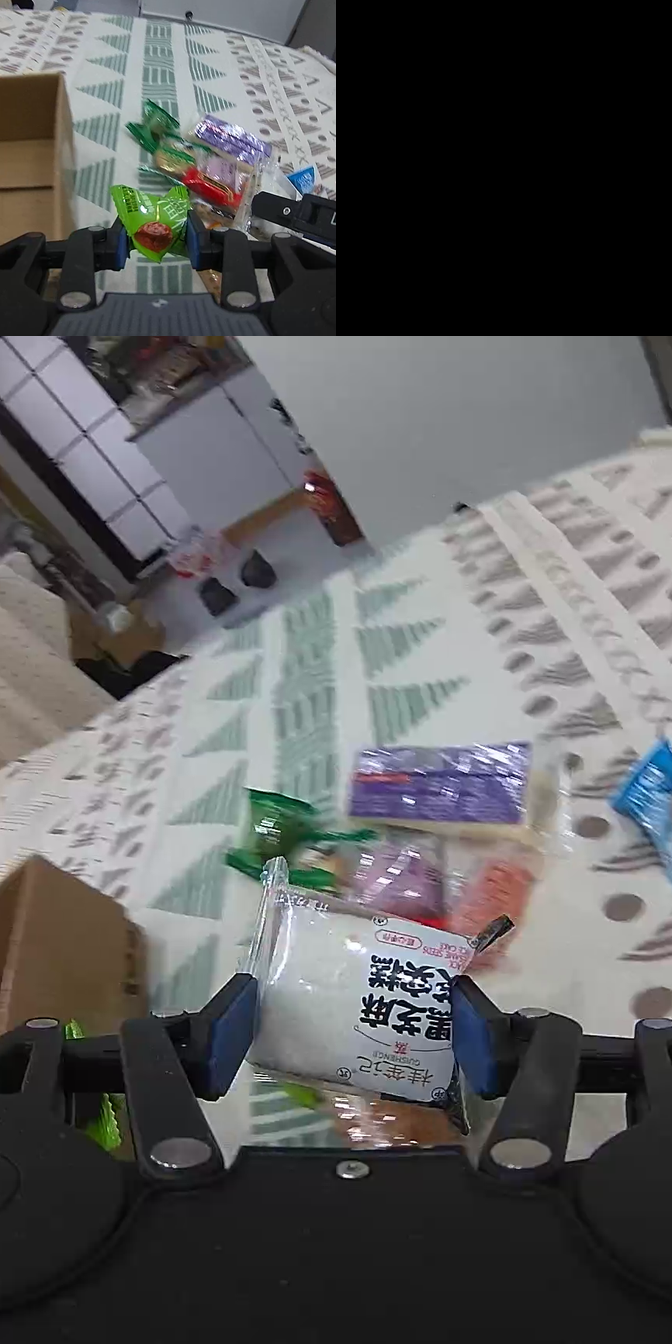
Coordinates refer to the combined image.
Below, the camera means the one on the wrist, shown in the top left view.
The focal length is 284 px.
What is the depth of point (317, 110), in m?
0.48
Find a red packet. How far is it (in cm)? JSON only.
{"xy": [210, 186], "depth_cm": 29.3}
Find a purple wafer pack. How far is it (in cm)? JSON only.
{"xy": [233, 135], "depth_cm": 36.2}
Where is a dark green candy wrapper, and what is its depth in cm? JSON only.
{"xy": [153, 123], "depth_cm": 34.8}
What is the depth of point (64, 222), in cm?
17.7
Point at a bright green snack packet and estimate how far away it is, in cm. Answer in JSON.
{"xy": [153, 222], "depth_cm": 13.4}
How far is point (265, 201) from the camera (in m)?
0.17
